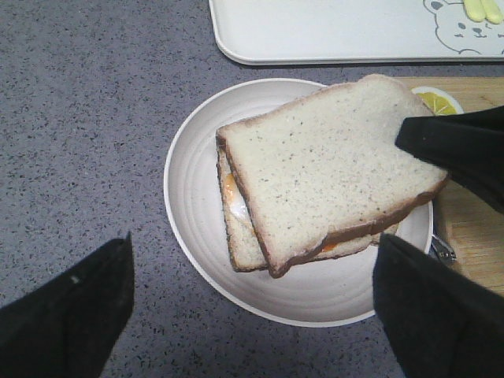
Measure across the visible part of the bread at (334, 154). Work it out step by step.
True size ~ 10.0 cm
Edge pixels: (310, 95), (367, 235)
Size in the image = sqrt((367 - 310)**2 + (235 - 95)**2) = 151 px
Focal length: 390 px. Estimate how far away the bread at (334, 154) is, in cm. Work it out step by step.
Depth = focal length * true size / size in the image = 390 * 10.0 / 151 = 25.8 cm
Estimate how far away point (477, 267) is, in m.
0.285
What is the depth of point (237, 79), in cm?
36.0
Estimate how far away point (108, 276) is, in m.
0.088
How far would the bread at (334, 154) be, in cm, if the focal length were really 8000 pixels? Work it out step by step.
Depth = focal length * true size / size in the image = 8000 * 10.0 / 151 = 529.8 cm
